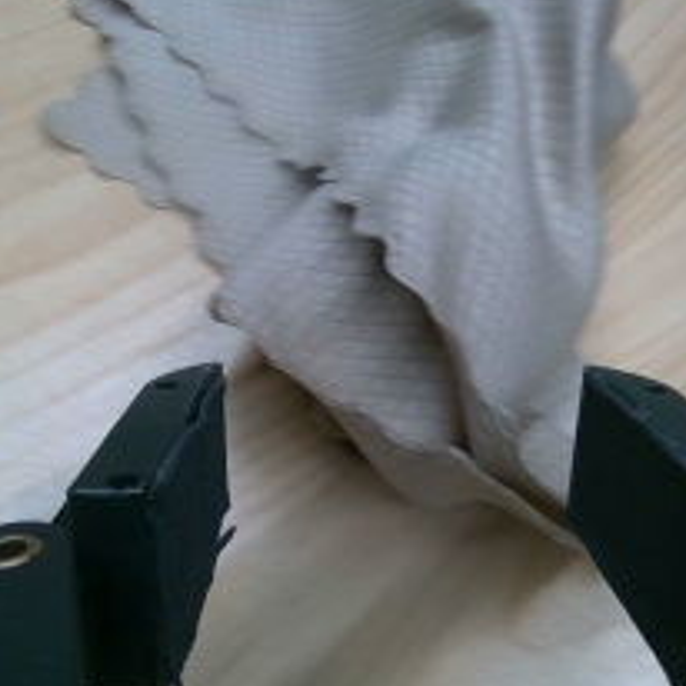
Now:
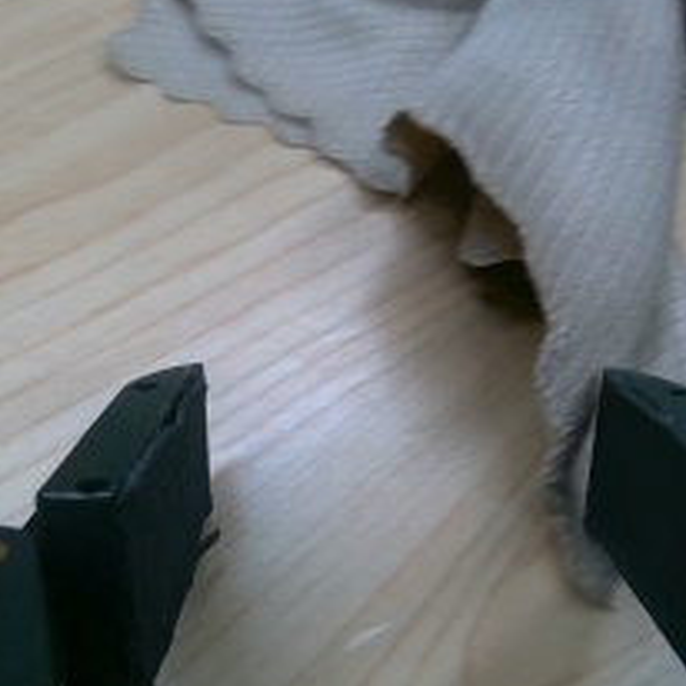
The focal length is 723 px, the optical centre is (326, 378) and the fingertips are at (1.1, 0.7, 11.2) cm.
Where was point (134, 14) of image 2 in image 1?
[76, 90]
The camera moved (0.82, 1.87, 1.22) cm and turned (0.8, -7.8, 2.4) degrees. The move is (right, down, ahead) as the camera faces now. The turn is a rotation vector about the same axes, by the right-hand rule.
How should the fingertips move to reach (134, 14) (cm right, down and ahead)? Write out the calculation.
Same point in image 1: (76, 90)
Lens distortion: small
Without the rotation = (76, 90) rotated by (-0.8, 7.8, -2.4) degrees = (172, 120)
Parallax in y = 120 - 14 = 106 px
Pixels from centre = 120 - 378 = -258 px
Depth = (focal length * move down - pixels from centre * move ahead) / parallax = (723 * 1.87 - (-258) * 1.22) / 106 = (1352.01 - (-314.76)) / 106 = 1666.77 / 106 = 15.7 cm
Right of the camera = (x - centre x) * depth / focal length = (134 - 326) * 15.7 / 723 = -4.2 cm
Down from the camera = (y - centre y) * depth / focal length = (14 - 378) * 15.7 / 723 = -7.9 cm
Offset = (right, down, depth) - fingertips = (-4.2, -7.9, 15.7) - (1.1, 0.7, 11.2) = (-5.3, -8.6, 4.5) cm
Between the fingers? no
